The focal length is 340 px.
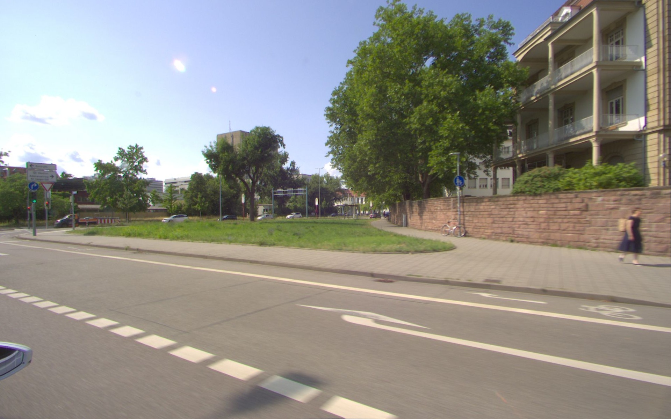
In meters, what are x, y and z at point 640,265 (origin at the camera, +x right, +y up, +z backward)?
(8.68, -1.36, -9.77)

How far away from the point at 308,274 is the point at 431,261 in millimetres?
4090

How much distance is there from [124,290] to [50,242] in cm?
1805

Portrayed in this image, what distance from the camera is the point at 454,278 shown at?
27.8 ft

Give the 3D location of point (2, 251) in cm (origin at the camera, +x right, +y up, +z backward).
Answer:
(-1416, -147, -1458)

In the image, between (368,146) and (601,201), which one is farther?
(368,146)

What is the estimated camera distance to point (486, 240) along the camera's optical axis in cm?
1795

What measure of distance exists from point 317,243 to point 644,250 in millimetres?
10845

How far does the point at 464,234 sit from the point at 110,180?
66.9m

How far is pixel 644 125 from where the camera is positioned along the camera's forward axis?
71.9 feet

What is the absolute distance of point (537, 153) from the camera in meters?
28.2

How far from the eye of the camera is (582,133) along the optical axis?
23.3m

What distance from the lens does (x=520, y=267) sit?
9.67 m

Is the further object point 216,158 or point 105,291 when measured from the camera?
point 216,158

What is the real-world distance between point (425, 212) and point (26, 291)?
74.4 ft

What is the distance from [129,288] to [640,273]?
40.9 ft

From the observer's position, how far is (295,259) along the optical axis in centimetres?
1172

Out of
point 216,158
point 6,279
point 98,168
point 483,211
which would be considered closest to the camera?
point 6,279

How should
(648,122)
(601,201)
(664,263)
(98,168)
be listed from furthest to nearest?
(98,168), (648,122), (601,201), (664,263)

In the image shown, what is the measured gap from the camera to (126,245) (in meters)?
16.5

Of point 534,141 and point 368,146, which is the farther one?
point 534,141

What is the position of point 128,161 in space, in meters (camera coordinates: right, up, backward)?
(-43.08, 10.91, -71.09)

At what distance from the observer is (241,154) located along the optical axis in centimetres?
3859
